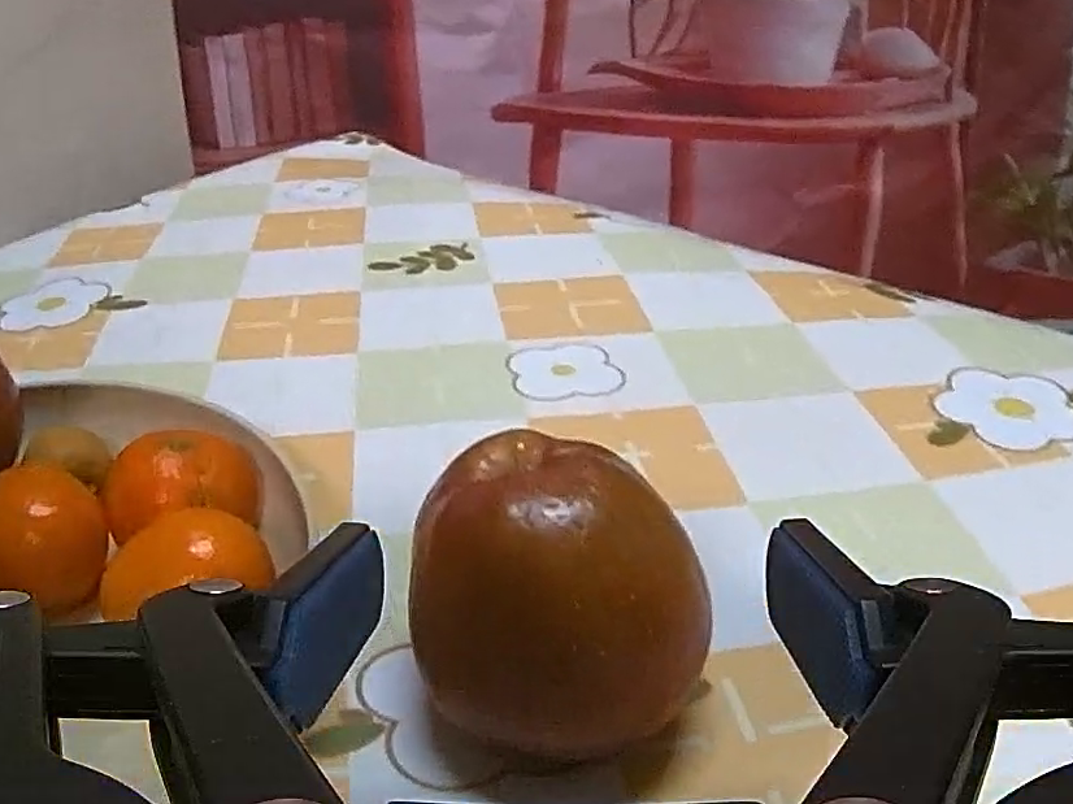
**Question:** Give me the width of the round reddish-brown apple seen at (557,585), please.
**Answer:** Just about 6 cm.

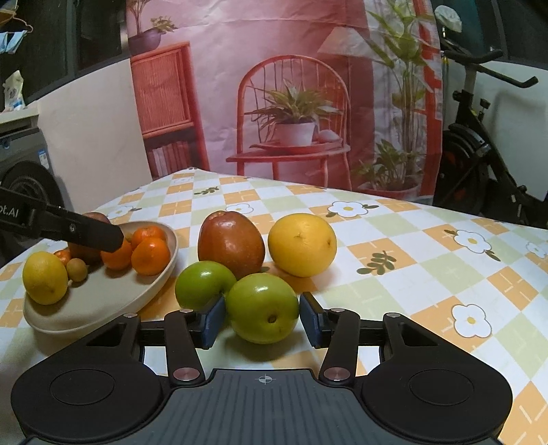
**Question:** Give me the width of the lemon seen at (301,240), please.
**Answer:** Just about 6 cm.

